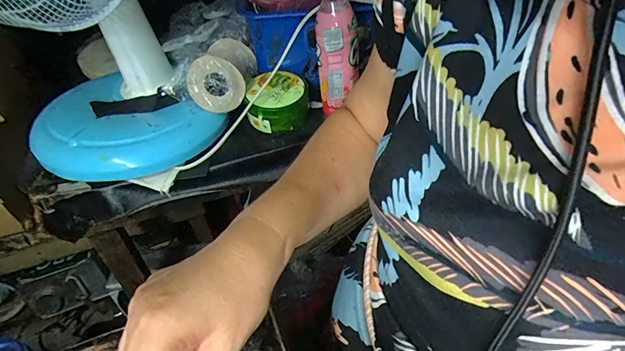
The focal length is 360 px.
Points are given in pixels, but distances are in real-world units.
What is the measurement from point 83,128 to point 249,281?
44.8 cm

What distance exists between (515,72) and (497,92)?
0.039ft

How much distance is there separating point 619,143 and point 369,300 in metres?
0.22

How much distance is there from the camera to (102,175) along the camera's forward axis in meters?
0.50

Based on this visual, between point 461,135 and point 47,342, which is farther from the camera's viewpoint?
point 47,342

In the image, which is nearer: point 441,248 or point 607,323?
point 607,323

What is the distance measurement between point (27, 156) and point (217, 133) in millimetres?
356

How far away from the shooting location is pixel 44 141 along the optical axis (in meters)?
0.53

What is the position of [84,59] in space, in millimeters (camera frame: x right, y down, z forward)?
(-501, -256, 808)

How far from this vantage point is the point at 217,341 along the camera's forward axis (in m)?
0.20

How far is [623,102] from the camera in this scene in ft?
0.42

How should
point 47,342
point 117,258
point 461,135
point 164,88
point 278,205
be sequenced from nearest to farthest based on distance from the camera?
point 461,135 < point 278,205 < point 164,88 < point 117,258 < point 47,342

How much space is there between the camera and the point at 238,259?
0.21 meters

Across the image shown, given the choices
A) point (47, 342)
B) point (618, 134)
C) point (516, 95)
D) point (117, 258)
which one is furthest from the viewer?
point (47, 342)

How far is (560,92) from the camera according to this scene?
14.6cm

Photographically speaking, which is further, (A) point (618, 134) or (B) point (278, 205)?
(B) point (278, 205)

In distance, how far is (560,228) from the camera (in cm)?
14.4

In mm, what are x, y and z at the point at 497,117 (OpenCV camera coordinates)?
(91, -28, 172)

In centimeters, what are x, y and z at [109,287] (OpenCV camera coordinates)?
(-44.2, 24.6, 79.7)

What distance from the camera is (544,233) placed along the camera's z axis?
16.0 cm

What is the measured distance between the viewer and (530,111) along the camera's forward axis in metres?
0.16

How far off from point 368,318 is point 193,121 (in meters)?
0.40
